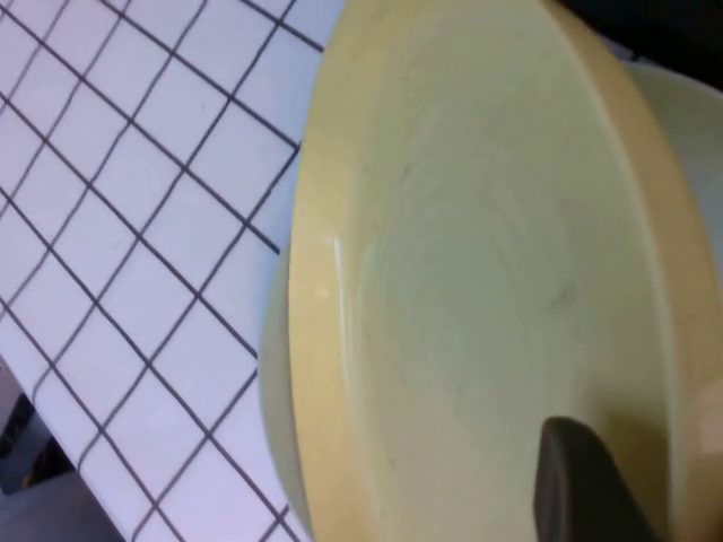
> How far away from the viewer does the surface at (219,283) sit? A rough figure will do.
It's about 12in away.
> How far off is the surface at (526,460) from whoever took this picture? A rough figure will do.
Its depth is about 7in.
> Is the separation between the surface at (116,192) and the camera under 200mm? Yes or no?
No.
